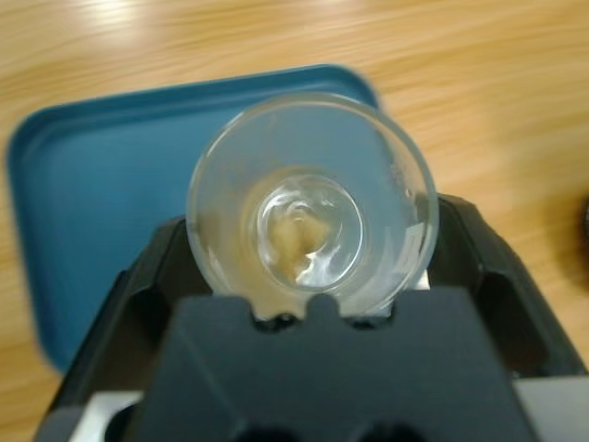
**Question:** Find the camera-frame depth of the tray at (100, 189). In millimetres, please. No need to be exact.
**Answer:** 213

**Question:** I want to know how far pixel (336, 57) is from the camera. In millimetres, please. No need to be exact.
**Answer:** 234

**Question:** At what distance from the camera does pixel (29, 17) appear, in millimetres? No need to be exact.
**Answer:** 223

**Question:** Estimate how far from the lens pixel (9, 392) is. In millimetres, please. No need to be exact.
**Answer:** 196

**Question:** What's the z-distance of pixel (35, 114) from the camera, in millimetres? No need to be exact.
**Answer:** 211

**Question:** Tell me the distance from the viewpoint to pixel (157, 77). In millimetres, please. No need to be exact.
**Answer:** 224

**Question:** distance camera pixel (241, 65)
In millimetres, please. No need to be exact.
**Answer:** 228

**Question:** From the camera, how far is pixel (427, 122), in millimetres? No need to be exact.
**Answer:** 233

